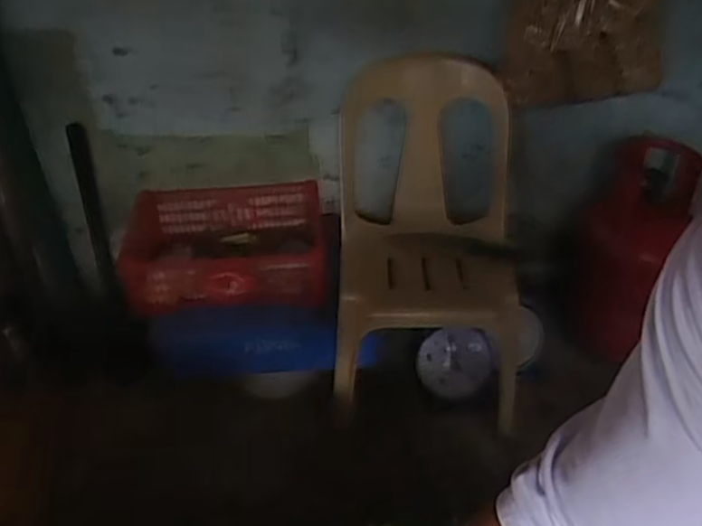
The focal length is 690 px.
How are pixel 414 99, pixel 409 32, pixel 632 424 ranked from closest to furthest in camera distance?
1. pixel 632 424
2. pixel 409 32
3. pixel 414 99

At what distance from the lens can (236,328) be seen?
1.47 m

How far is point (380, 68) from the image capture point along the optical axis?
138.3 centimetres

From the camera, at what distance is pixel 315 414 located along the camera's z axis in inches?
68.97

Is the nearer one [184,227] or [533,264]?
[533,264]

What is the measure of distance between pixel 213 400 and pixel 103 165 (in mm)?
648

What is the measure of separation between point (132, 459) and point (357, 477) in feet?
1.93

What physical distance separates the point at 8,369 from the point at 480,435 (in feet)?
3.81

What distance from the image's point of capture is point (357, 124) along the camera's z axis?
1441 millimetres

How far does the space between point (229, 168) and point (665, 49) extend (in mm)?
924

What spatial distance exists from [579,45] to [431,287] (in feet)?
1.85

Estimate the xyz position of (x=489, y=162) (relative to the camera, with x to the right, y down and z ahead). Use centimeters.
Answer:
(31.9, -23.2, 157.9)

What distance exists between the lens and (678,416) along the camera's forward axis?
30.7 centimetres

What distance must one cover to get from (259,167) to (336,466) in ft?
2.53

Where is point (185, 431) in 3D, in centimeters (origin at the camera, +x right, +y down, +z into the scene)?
(-42.7, 43.7, 177.7)

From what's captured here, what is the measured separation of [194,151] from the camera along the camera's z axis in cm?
155.7

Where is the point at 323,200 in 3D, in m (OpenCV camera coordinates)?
(-0.066, -0.151, 1.654)

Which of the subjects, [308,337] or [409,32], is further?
[308,337]

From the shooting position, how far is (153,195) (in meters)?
1.65

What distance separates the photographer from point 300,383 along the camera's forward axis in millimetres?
1748

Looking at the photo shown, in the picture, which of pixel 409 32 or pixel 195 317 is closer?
pixel 409 32

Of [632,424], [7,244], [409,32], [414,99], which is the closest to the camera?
[632,424]

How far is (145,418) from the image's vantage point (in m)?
1.79
